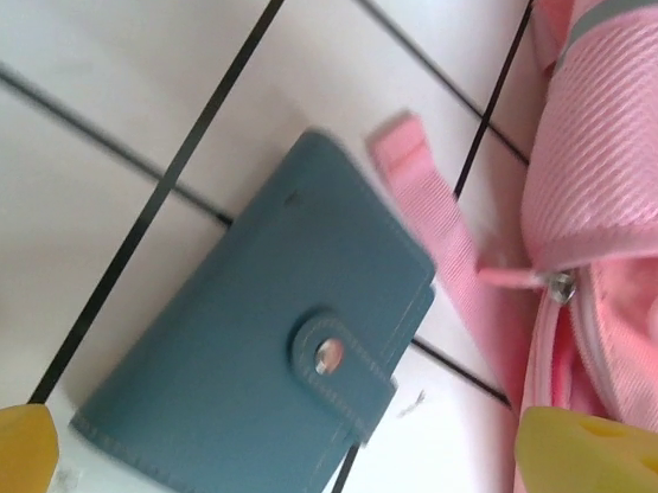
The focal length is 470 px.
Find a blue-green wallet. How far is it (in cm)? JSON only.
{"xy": [259, 410], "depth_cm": 13.0}
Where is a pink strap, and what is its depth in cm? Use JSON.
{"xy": [425, 194], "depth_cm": 18.0}
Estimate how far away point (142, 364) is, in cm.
11.9
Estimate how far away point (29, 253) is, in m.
0.12
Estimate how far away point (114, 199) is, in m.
0.13
